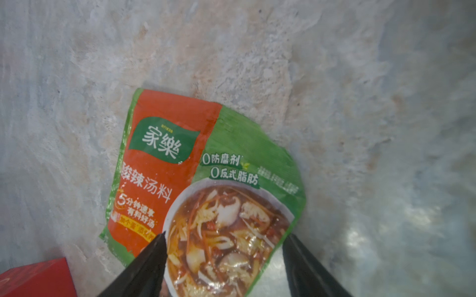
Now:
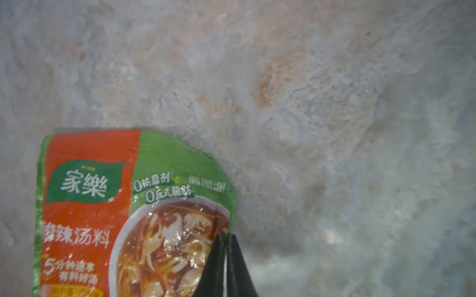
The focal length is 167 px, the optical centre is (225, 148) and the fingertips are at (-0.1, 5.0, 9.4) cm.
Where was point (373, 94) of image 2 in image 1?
[283, 61]
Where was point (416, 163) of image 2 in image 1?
[350, 109]
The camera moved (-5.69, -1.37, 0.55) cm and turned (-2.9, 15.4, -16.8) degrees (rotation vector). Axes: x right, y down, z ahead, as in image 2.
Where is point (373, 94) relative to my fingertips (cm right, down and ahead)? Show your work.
Same point in image 1: (283, 61)
Lens distortion: small
Without the rotation = (283, 61) rotated by (2.9, -15.4, 16.8) degrees = (260, 70)
Disparity in x = 260 − 373 = -113 px
Pixels from centre = 260 − 225 = 35 px
Depth = (focal length × move right − pixels from centre × move ahead) / disparity = (167 × (-5.69) − 35 × 0.55) / (-113) = (-950.23 − 19.25) / (-113) = -969.48 / (-113) = 8.6 cm
Right of the camera ≈ 7.6 cm
Down from the camera ≈ -2.6 cm
Offset = (right, down, depth) − fingertips = (7.6, -2.6, 8.6) − (-0.1, 5.0, 9.4) = (7.7, -7.6, -0.8) cm
Would closing now pinch that exact spot? no
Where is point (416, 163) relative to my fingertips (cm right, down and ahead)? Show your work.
Same point in image 1: (350, 109)
Lens distortion: small
Without the rotation = (350, 109) rotated by (2.9, -15.4, 16.8) degrees = (297, 133)
Disparity in x = 297 − 416 = -119 px
Pixels from centre = 297 − 225 = 72 px
Depth = (focal length × move right − pixels from centre × move ahead) / disparity = (167 × (-5.69) − 72 × 0.55) / (-119) = (-950.23 − 39.6) / (-119) = -989.83 / (-119) = 8.3 cm
Right of the camera = (x − centre x) × depth / focal length = (416 − 225) × 8.3 / 167 = 9.5 cm
Down from the camera = (y − centre y) × depth / focal length = (163 − 148) × 8.3 / 167 = 0.7 cm
Offset = (right, down, depth) − fingertips = (9.5, 0.7, 8.3) − (-0.1, 5.0, 9.4) = (9.6, -4.3, -1.1) cm
Would closing now pinch that exact spot? no
